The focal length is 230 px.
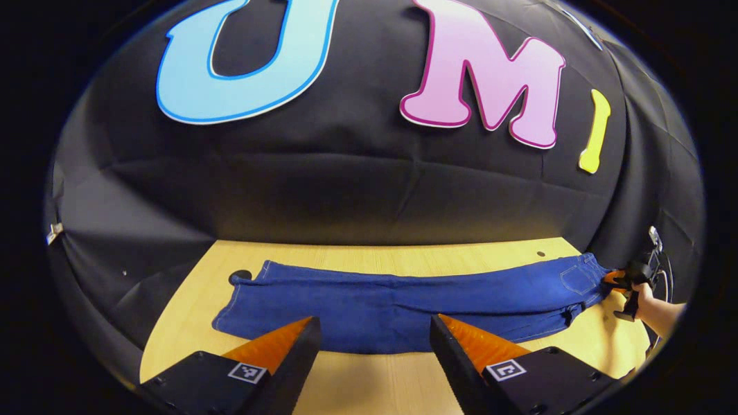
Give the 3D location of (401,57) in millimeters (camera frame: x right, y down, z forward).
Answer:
(42, -236, 236)

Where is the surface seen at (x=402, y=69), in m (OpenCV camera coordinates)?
(0.044, -0.217, 0.248)

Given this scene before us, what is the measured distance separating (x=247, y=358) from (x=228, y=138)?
1.106 ft

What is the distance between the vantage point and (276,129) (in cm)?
28.7

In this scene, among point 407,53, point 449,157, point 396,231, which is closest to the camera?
point 407,53

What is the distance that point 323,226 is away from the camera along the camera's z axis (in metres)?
0.451

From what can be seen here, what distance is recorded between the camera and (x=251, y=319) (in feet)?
0.954

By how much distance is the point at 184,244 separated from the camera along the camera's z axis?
0.417 meters

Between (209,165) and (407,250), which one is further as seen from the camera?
(407,250)

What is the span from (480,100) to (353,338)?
460 millimetres

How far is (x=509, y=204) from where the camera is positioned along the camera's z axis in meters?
0.428

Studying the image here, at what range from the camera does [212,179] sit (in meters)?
0.335

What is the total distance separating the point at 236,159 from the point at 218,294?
29.7 cm

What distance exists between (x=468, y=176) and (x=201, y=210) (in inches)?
21.78

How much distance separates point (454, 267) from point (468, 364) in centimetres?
41.0

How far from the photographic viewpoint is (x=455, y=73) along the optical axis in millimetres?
251

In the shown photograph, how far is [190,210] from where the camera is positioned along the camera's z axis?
1.248 feet

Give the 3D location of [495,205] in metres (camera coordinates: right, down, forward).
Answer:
(0.275, -0.009, 0.426)

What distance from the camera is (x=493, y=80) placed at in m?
0.253

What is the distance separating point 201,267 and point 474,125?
64.4cm

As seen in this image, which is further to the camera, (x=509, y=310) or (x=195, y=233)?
(x=195, y=233)

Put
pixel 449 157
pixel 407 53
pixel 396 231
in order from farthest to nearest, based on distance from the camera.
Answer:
pixel 396 231
pixel 449 157
pixel 407 53
